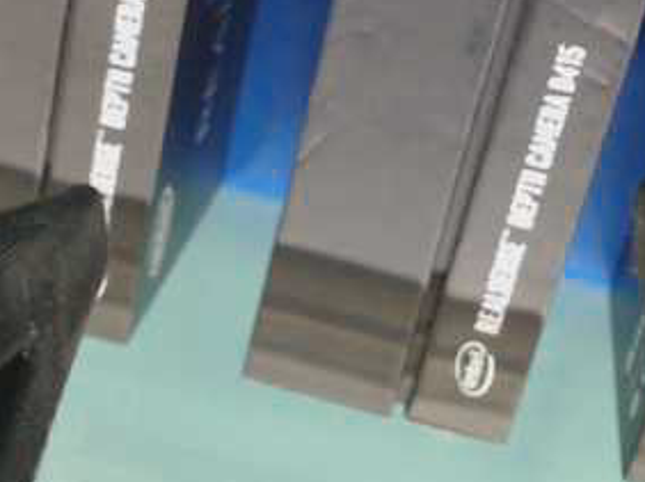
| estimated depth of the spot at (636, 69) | 356 millimetres |
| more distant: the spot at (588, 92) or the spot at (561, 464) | the spot at (561, 464) |
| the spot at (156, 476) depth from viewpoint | 293 millimetres |
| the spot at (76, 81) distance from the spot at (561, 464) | 133 millimetres |
